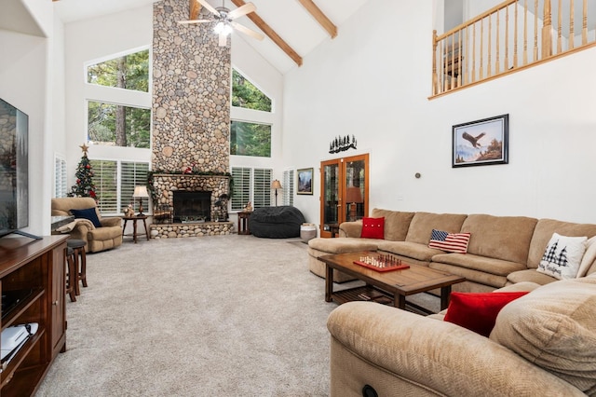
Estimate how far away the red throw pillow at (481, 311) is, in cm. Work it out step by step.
Opposite edges: (451, 292), (529, 292)
Actual size ≈ 29.4 cm
Apparent size = 529 − 451 = 78 px
Focal length ≈ 300 px
Depth = focal length × actual size / apparent size = 300 × 29.4 / 78 = 113.1 cm
